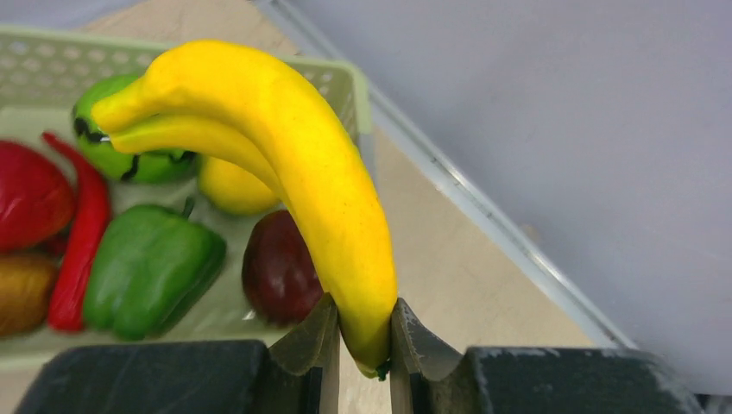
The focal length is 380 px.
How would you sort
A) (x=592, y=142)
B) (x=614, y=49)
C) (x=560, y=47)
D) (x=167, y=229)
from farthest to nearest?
(x=592, y=142) → (x=560, y=47) → (x=614, y=49) → (x=167, y=229)

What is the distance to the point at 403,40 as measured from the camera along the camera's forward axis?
1.258 feet

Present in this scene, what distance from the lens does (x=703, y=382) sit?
1.306 ft

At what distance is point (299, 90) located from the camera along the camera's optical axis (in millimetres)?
127

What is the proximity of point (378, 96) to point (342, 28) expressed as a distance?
9.2 cm

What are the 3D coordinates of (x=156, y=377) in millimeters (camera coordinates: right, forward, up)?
(-18, 32, -14)

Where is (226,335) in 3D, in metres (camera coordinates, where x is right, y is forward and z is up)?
(-0.111, 0.283, -0.094)

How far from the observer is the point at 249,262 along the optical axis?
25.7 centimetres

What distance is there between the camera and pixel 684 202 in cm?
29.2

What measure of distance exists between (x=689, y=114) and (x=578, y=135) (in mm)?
77

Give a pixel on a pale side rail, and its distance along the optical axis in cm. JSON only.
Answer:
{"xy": [496, 218], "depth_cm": 40.8}

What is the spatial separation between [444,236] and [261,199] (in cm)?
18.2

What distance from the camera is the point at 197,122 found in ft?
0.475

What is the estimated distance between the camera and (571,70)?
11.33 inches

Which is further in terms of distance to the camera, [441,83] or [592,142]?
[441,83]

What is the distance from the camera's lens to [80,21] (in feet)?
1.131

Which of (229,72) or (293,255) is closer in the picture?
(229,72)

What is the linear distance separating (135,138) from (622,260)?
42.1 centimetres
